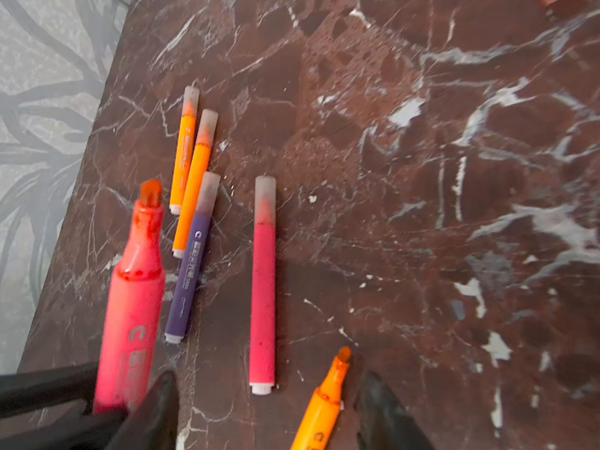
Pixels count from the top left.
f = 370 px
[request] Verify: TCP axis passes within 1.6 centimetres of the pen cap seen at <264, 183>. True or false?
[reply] false
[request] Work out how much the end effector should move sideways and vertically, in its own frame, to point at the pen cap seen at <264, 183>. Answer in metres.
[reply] Move the gripper 0.004 metres right and 0.038 metres down.
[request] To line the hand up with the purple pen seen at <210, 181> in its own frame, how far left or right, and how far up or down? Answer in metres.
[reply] Go 0.044 metres left and 0.060 metres down.
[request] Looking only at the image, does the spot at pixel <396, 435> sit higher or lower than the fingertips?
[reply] In the image, the spot at pixel <396, 435> appears lower than the fingertips.
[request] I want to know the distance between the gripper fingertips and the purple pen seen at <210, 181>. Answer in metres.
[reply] That's about 0.238 metres.
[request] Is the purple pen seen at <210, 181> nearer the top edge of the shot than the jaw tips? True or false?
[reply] True.
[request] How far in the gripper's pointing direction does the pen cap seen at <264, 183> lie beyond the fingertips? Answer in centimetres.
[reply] Something like 18.0 centimetres.
